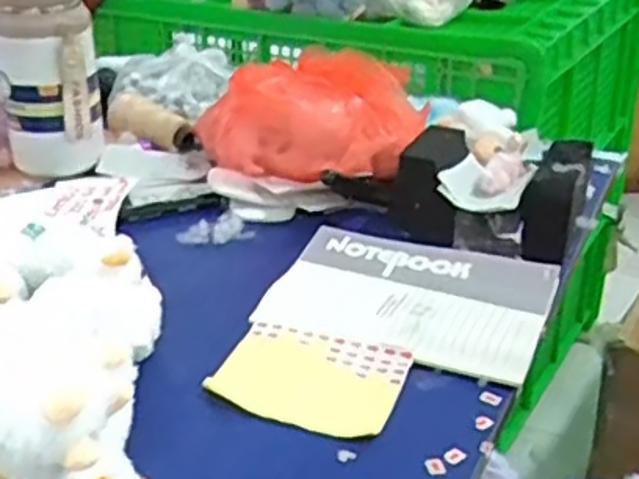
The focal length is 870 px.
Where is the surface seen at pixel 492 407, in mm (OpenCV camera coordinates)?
(111, 108, 566)

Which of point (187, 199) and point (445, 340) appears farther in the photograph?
point (187, 199)

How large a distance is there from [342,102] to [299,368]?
300 millimetres

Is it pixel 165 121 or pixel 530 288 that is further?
pixel 165 121

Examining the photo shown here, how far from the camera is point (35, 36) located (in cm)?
79.7

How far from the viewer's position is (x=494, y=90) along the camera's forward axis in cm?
98.6

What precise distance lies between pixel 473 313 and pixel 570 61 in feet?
1.884

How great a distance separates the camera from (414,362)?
598mm

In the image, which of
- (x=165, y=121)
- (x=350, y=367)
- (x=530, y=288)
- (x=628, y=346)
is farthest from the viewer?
(x=628, y=346)

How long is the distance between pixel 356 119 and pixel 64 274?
0.329 meters

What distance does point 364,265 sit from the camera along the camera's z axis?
0.703 meters

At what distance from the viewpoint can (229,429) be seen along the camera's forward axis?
0.538 m

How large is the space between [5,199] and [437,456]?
495mm

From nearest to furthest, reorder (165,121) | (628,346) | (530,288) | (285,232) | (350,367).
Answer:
1. (350,367)
2. (530,288)
3. (285,232)
4. (165,121)
5. (628,346)

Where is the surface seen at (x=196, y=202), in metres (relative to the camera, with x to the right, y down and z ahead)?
(-0.115, -0.034, 0.813)

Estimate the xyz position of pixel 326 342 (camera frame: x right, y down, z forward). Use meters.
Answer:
(0.005, 0.072, 0.616)

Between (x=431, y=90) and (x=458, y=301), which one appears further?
(x=431, y=90)

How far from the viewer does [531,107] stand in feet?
3.328

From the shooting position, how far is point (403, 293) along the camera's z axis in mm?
664

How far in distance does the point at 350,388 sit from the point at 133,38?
753mm

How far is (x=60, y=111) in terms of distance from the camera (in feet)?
2.721

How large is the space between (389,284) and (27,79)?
0.406m

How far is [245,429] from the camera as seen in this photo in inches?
21.14
